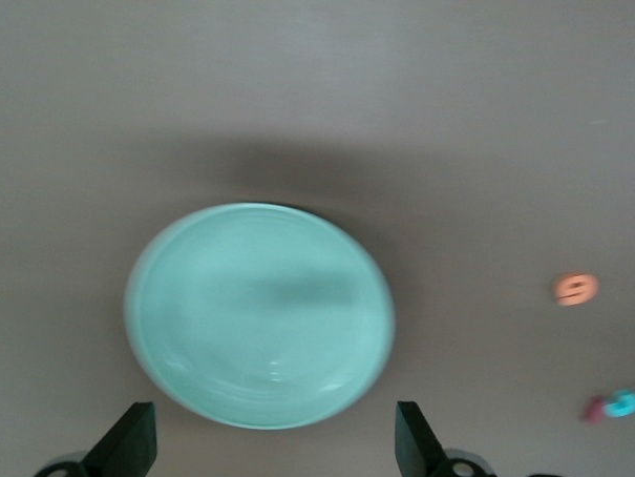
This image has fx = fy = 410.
<question>Approach-axis distance from fingertips to the green plate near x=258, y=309, please. In cm, please.</question>
<answer>approximately 17.0 cm</answer>
<question>Within 1.4 cm, is the end effector aimed at the green plate? Answer yes or no.</question>
<answer>no</answer>
